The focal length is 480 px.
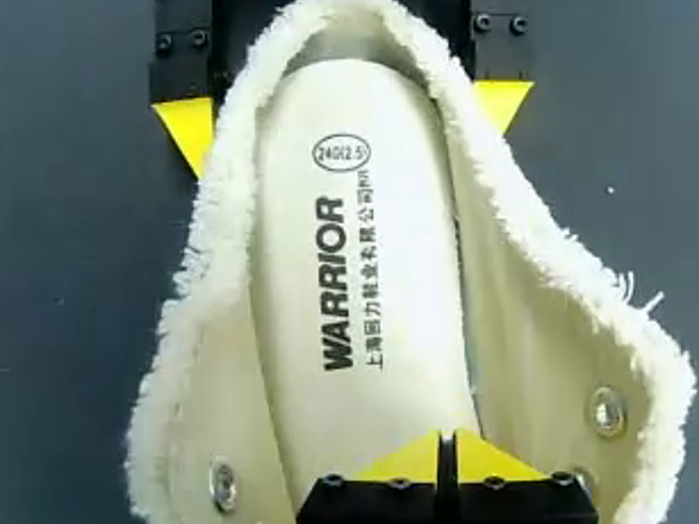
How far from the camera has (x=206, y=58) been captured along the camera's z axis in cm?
13.3

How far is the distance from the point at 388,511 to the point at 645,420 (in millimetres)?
44

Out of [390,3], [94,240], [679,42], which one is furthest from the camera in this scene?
[679,42]

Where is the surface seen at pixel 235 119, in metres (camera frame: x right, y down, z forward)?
(-0.029, -0.034, 0.113)

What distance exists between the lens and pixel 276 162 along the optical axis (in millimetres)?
139

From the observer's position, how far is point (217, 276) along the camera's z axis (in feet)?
0.305

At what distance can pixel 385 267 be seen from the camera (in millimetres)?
139

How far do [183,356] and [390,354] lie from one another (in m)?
0.069

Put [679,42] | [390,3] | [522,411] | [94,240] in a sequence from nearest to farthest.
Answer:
[522,411] < [390,3] < [94,240] < [679,42]

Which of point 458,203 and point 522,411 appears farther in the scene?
point 458,203

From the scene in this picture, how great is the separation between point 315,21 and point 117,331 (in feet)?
0.396

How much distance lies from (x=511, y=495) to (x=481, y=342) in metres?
0.066

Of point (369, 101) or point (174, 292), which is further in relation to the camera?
point (174, 292)

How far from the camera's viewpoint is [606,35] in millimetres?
178

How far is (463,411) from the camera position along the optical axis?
0.448ft

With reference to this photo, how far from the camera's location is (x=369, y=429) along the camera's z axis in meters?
0.135

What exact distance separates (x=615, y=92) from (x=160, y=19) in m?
0.181

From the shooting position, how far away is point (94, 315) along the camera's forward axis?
15.7 cm

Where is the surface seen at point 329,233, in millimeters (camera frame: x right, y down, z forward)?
(-6, -8, 140)

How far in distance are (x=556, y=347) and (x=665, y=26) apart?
20.1cm

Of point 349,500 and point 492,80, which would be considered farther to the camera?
point 492,80

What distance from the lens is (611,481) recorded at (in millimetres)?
69

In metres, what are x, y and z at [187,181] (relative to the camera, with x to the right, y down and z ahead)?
(-0.058, -0.028, 0.162)
